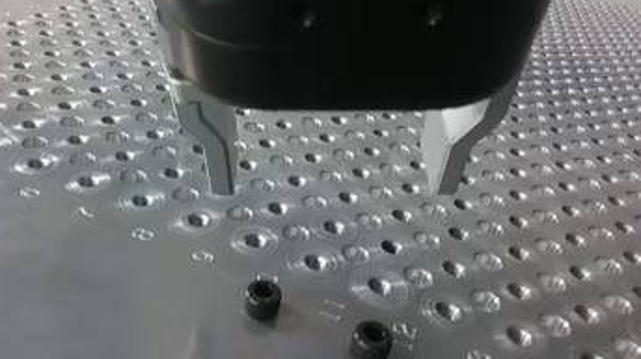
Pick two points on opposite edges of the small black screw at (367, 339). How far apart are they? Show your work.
Physical span ≈ 1.0 cm
Edges: (351, 339), (392, 339)
Span in the image = 392 − 351 = 41 px
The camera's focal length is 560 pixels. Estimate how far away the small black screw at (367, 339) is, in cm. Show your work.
Depth = focal length × physical span / span in the image = 560 × 1.0 / 41 = 13.7 cm
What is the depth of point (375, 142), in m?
0.25
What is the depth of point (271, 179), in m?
0.21
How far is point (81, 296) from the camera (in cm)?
14.5
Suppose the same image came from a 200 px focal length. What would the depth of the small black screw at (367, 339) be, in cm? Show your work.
Depth = focal length × physical span / span in the image = 200 × 1.0 / 41 = 4.9 cm
